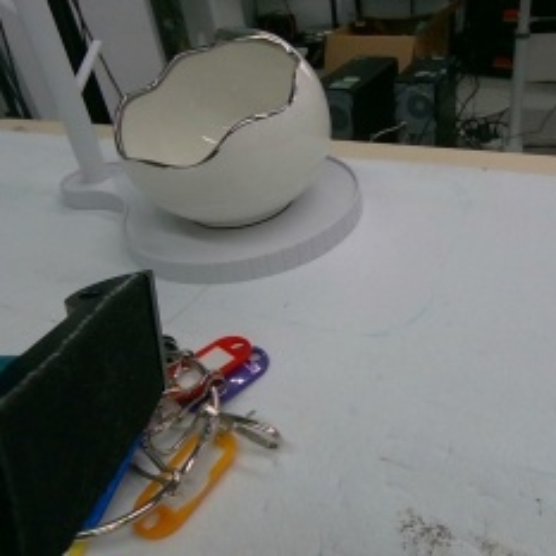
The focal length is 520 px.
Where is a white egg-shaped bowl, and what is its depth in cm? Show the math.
Location: (232, 175)
Opposite edges: (126, 164), (326, 107)
Span in pixels = sqrt((326 - 126)**2 + (164 - 107)**2) = 208 px
Actual span ~ 12.1 cm
Distance from the camera = focal length * actual span / span in pixels = 520 * 12.1 / 208 = 30.2 cm
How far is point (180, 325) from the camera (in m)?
0.281
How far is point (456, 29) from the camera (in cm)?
273.2
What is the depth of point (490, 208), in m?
0.351
